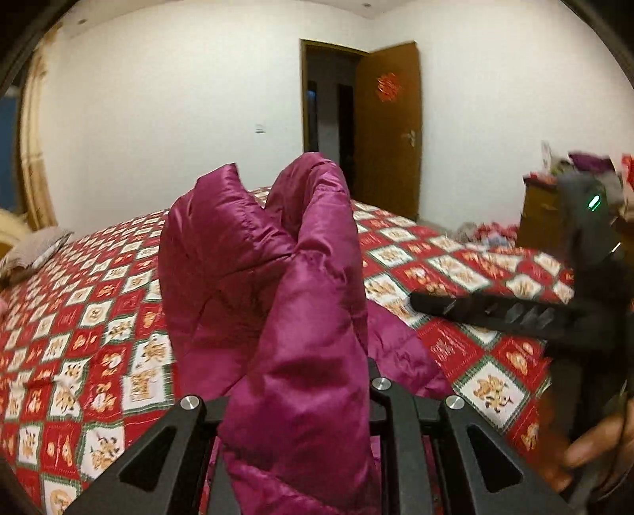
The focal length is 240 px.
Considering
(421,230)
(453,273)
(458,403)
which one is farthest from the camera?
(421,230)

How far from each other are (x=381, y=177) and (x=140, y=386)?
275.4 centimetres

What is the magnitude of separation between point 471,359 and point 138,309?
0.545 metres

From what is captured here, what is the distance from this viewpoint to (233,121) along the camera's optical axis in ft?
5.810

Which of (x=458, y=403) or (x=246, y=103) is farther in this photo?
(x=246, y=103)

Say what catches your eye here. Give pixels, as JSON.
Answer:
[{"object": "magenta puffer jacket", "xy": [277, 285]}, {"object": "bed", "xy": [91, 317]}]

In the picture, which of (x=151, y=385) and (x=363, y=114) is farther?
(x=363, y=114)

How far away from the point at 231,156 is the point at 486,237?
7.248 ft

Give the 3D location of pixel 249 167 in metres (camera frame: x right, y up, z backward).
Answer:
(-0.652, 0.977, -2.039)

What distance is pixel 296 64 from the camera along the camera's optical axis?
1746 millimetres

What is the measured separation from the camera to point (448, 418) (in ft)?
0.200

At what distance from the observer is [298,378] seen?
68 millimetres

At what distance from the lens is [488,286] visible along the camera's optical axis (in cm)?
39.3

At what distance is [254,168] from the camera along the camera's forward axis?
207.4 cm

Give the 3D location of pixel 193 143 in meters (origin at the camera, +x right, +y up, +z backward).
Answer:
(-1.088, 1.120, -1.674)

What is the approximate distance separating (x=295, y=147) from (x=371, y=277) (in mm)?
2170

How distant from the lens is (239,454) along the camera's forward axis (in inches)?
2.34

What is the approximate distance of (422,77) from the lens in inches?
63.39
